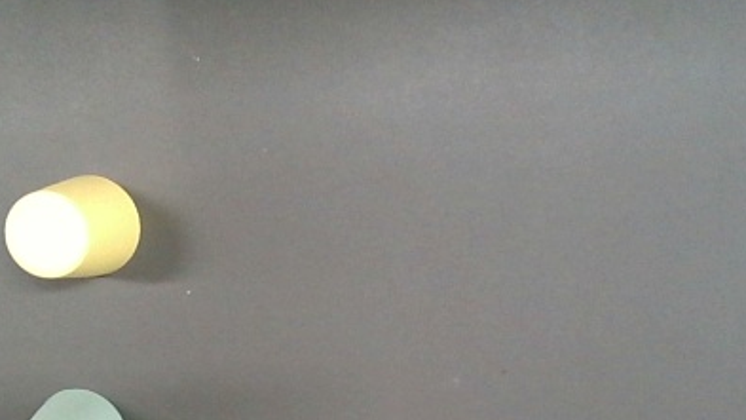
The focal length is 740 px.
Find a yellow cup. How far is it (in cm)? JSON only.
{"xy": [76, 229], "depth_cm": 47.4}
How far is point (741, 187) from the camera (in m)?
0.533
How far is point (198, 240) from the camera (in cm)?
55.8
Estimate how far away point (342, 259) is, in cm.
55.6
